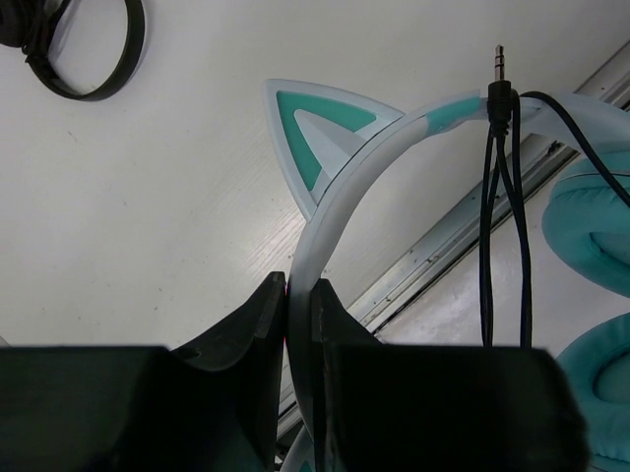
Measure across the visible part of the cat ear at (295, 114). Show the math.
True span ≈ 3.9 cm
Edges: (265, 87), (348, 161)
Span in the image = √((348 − 265)² + (161 − 87)²) = 111 px
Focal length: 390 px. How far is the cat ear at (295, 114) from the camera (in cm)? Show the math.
Distance = focal length × true span ÷ span in the image = 390 × 3.9 ÷ 111 = 13.7 cm
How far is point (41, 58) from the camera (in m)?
0.431
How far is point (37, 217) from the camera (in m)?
0.487
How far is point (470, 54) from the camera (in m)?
0.356
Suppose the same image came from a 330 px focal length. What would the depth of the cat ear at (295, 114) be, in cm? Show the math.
Distance = focal length × true span ÷ span in the image = 330 × 3.9 ÷ 111 = 11.6 cm
